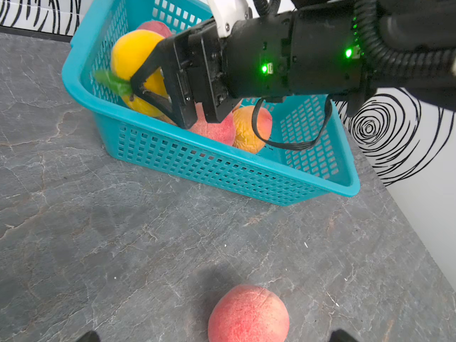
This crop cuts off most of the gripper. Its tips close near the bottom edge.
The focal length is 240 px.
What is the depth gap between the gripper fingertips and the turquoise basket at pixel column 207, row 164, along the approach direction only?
Approximately 213 mm.
